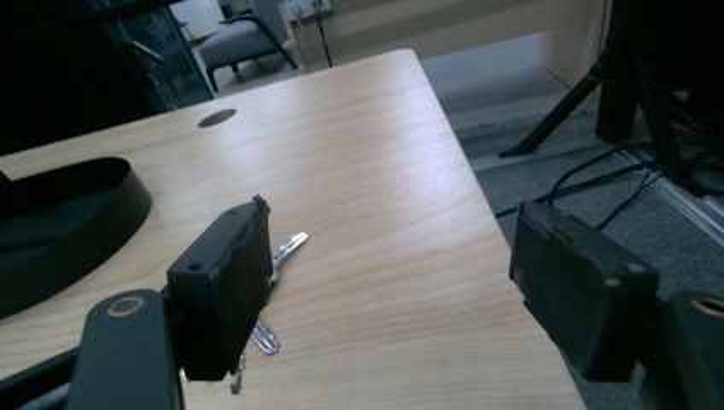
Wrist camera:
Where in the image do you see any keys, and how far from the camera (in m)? column 286, row 250, 0.210 m
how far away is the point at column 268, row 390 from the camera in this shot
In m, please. About 0.144 m
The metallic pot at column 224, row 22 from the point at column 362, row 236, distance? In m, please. Not in this picture
